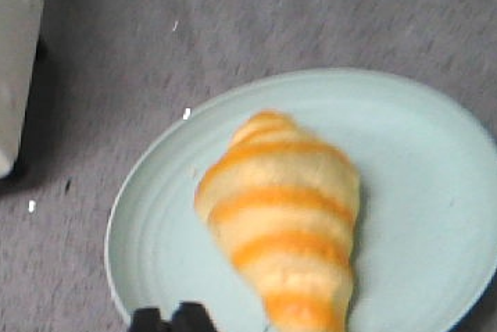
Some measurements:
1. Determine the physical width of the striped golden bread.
2.8 inches.
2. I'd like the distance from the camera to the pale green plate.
13.3 inches.
